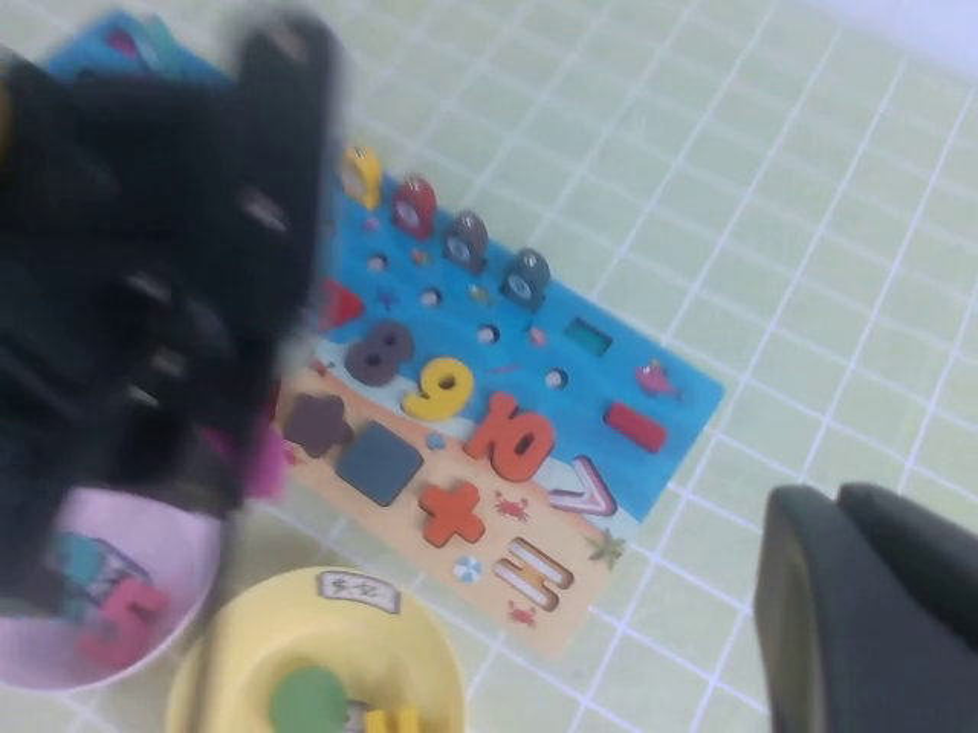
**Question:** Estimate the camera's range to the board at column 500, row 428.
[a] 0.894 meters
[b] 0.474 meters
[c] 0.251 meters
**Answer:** b

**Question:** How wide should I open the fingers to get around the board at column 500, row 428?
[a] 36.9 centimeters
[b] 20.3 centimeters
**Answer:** b

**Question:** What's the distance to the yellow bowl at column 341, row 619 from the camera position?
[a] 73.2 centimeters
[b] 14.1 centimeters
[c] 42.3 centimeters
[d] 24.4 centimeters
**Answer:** c

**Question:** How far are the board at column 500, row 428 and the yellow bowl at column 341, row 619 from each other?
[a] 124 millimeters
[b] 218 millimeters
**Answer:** a

